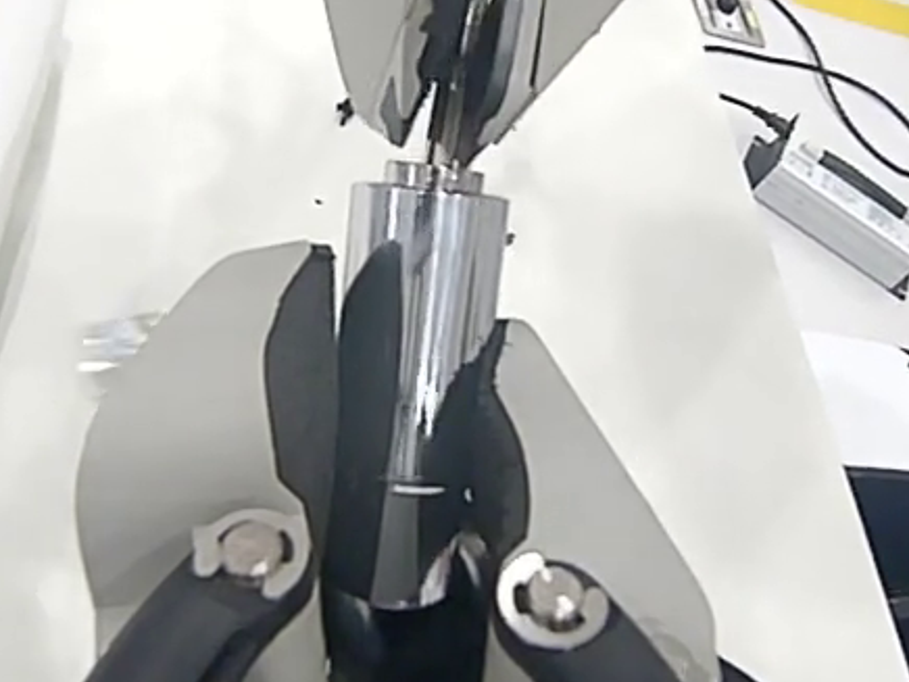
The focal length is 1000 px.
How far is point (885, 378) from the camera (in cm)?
77.2
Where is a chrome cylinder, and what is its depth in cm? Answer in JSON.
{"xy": [426, 230], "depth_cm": 11.4}
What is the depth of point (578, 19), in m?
0.10
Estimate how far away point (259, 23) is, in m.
0.36
